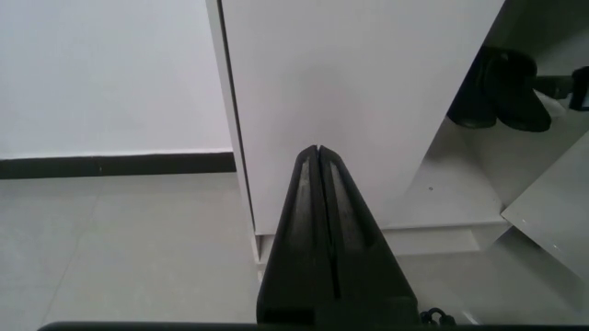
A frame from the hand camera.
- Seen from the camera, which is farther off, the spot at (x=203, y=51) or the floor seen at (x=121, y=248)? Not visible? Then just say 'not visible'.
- The floor seen at (x=121, y=248), it's more distant.
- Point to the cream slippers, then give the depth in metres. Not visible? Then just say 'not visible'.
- not visible
